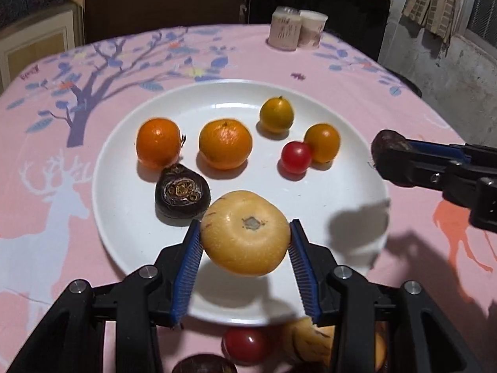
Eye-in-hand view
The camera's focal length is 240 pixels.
Q: How distant is the yellow fruit seen at 245,232 from the cherry tomato seen at 296,156?
[A] 20.2 cm
[B] 12.7 cm
A: B
Q: How distant is the plate seen at 118,191 from the dark fruit seen at 181,190?
[A] 5.8 cm
[B] 3.4 cm
[C] 2.0 cm
[D] 1.2 cm
A: A
Q: Grasp planning: width of the cherry tomato seen at 296,156?
[A] 1.5 cm
[B] 2.9 cm
A: B
